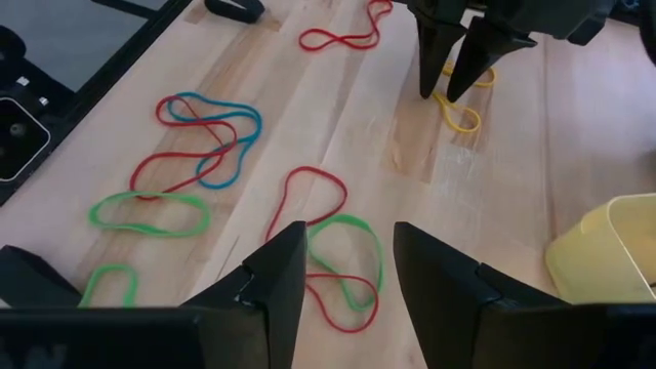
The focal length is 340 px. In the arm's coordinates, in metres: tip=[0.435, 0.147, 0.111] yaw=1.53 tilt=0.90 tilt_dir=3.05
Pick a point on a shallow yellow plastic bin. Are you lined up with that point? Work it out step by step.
Shallow yellow plastic bin: pixel (602, 255)
Spot straight below the gripper: (330, 308)
Offset right in the image ≈ 0.158 m
Offset up in the image ≈ 0.024 m
Image right, in the arm's axes = (cos(yaw), sin(yaw)) = (cos(1.53), sin(1.53)) = (0.041, 0.999)
Image up, in the arm's axes = (-sin(yaw), cos(yaw)) = (-0.999, 0.041)
Move = offset right · image right + offset up · image up = 0.158 · (0.041, 0.999) + 0.024 · (-0.999, 0.041) = (-0.017, 0.159) m
Target = tip + move = (0.435, 0.147) + (-0.017, 0.159) = (0.418, 0.306) m
Distance to move = √((-0.017)² + 0.159²) = 0.160 m
Lined up (within 0.02 m)? 0.160 ≥ 0.02, so no
